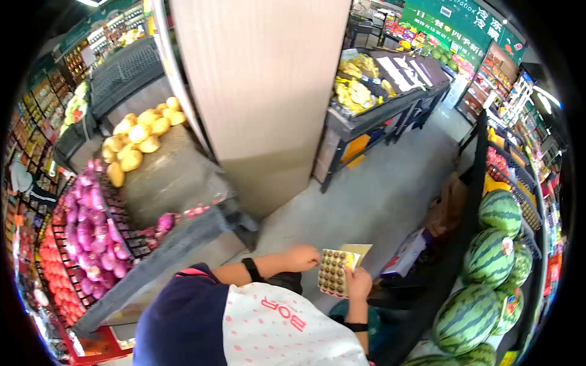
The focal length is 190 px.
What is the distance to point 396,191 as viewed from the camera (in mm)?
1994

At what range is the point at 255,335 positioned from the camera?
168 mm

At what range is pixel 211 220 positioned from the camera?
21.88 inches

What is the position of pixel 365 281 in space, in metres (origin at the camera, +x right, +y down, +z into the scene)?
(0.199, 0.223, 0.415)

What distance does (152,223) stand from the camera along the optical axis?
1.698 feet

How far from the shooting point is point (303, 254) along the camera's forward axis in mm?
431

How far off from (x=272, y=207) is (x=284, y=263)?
902 millimetres

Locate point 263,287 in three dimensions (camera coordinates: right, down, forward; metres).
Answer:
(-0.037, 0.144, 0.262)

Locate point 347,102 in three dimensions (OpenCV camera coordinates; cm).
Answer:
(29.6, -45.0, 81.0)

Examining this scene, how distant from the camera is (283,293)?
0.275m

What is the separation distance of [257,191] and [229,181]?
284 mm

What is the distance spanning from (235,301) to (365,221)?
147.0 centimetres

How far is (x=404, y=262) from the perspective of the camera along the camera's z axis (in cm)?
106.3

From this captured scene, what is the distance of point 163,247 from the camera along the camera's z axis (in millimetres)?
472

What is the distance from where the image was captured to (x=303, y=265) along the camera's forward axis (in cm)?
41.9

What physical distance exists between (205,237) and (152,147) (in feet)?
1.245
